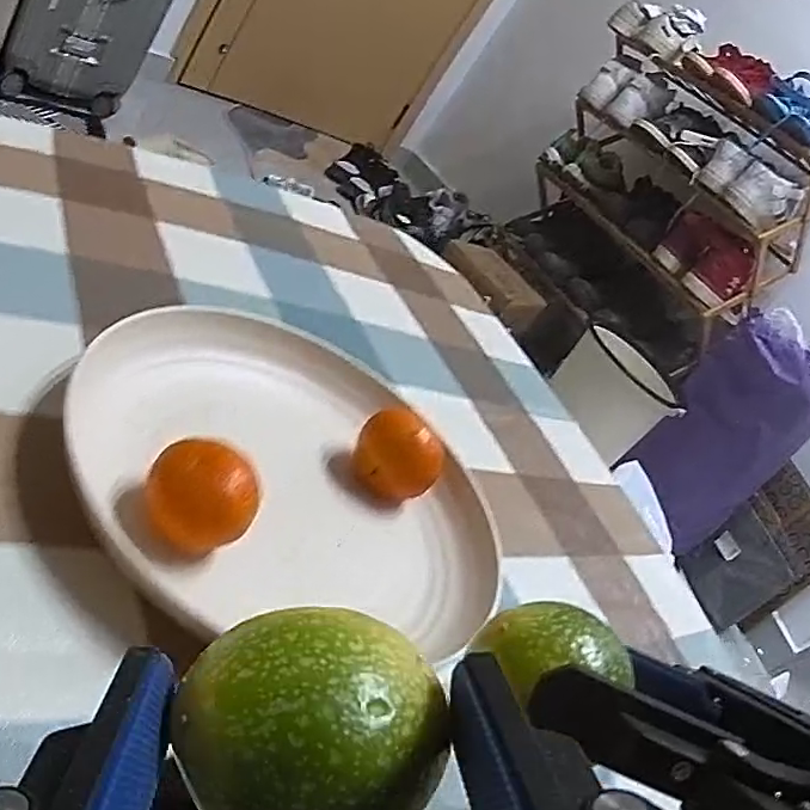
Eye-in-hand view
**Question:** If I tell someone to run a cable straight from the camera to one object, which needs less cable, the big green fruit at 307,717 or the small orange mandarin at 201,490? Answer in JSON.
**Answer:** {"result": "the big green fruit"}

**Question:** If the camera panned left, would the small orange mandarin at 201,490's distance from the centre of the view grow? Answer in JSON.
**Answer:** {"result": "no"}

